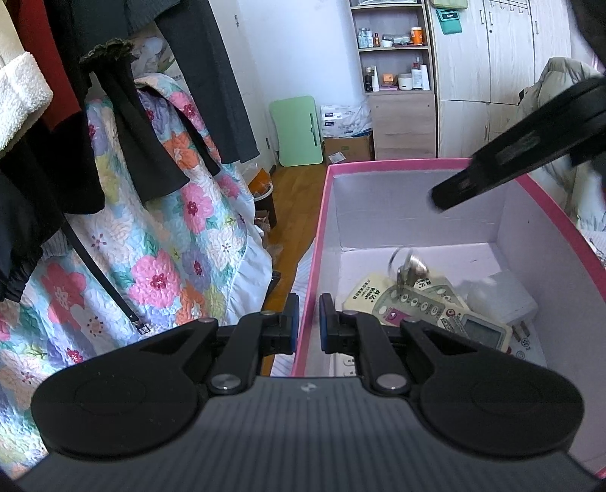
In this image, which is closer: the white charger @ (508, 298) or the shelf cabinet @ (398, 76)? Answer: white charger
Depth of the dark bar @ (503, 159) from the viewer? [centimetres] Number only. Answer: 9.6
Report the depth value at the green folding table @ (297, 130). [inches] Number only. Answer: 89.0
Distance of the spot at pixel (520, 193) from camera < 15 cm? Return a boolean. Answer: false
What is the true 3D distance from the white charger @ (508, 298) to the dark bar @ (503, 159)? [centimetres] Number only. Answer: 16.2
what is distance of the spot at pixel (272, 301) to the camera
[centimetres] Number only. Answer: 122.5
